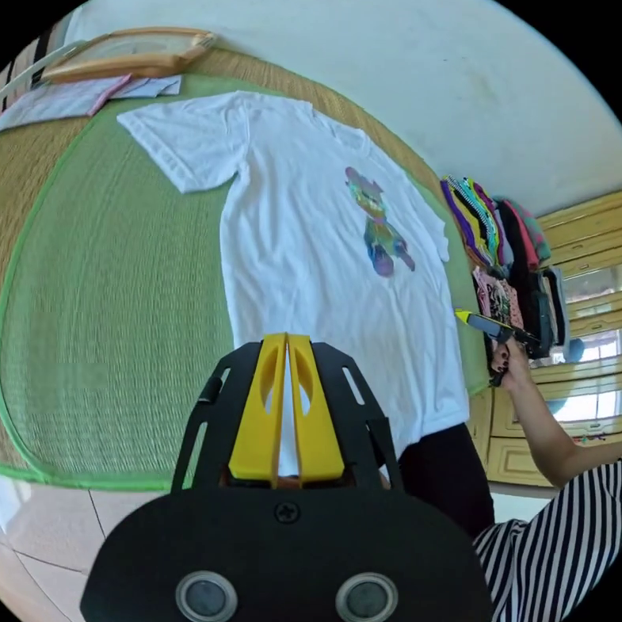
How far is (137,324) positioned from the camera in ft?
0.511

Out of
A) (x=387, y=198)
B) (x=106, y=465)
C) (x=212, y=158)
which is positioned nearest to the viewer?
(x=106, y=465)

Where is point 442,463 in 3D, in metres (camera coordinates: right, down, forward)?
(0.244, 0.258, 0.298)

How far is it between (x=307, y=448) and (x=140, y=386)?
6.48 inches

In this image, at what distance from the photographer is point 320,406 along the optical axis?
77 mm

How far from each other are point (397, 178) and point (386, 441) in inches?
26.37

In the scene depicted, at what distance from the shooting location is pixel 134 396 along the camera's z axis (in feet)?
0.452

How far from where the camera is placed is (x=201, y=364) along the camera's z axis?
0.179 m

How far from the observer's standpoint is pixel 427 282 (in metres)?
0.460

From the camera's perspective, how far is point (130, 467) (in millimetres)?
115

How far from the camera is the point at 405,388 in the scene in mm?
322

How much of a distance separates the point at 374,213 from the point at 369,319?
227 millimetres

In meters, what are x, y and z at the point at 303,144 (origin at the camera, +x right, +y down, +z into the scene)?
(-0.007, -0.306, 0.350)

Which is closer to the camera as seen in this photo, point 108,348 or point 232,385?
point 232,385

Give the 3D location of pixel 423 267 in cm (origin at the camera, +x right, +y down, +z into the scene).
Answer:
(25.2, -10.2, 46.8)

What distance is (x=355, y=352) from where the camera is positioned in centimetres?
28.3

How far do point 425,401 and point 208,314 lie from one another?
1.196 ft

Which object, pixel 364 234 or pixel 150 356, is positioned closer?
pixel 150 356

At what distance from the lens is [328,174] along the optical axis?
0.364 meters

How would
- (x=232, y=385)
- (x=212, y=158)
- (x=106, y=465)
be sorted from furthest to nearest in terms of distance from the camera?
(x=212, y=158) > (x=106, y=465) > (x=232, y=385)

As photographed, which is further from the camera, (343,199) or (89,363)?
(343,199)

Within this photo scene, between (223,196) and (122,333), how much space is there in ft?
0.615

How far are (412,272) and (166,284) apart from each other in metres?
0.424
